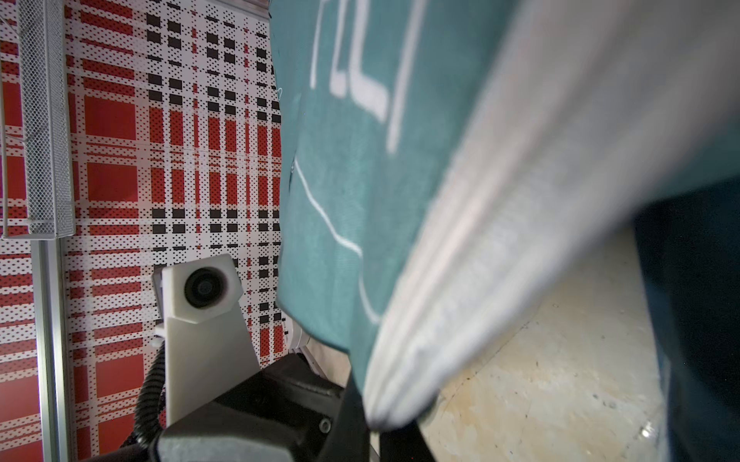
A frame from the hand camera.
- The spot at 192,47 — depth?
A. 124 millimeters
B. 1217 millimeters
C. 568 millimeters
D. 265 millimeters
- C
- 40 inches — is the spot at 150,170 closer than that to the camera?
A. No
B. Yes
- B
